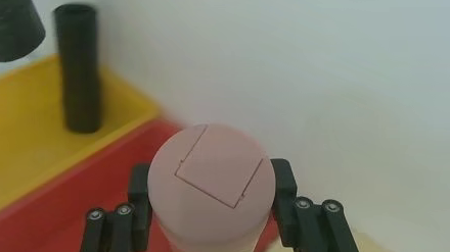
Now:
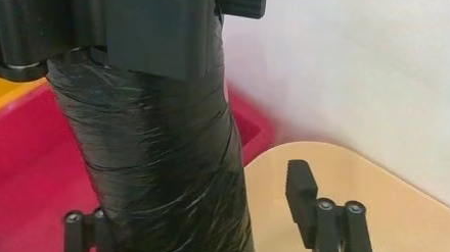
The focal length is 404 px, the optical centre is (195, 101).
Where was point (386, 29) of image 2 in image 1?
[390, 147]
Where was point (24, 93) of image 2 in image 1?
[68, 167]
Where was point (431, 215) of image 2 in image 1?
out of view
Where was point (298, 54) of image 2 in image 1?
[313, 153]
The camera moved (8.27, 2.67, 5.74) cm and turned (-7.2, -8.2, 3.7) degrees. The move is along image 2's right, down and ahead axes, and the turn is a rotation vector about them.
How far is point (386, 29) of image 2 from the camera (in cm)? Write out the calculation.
In image 1: (390, 147)
Lens distortion: small
With the camera's turn undone = (390, 147) rotated by (7.2, 8.2, -3.7) degrees = (467, 82)
Shift in x = 467 − 386 = 81 px
Pixels from centre = 467 − 195 = 272 px
Depth = (focal length × move right − pixels from centre × move ahead) / shift = (404 × 8.27 − 272 × 5.74) / 81 = (3341.08 − 1561.28) / 81 = 1779.8 / 81 = 22.0 cm
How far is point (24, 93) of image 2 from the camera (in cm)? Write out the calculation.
In image 1: (68, 167)
Lens distortion: small
With the camera's turn undone = (68, 167) rotated by (7.2, 8.2, -3.7) degrees = (133, 120)
Shift in x = 133 − 24 = 109 px
Pixels from centre = 133 − 195 = -62 px
Depth = (focal length × move right − pixels from centre × move ahead) / shift = (404 × 8.27 − (-62) × 5.74) / 109 = (3341.08 − (-355.88)) / 109 = 3696.96 / 109 = 33.9 cm
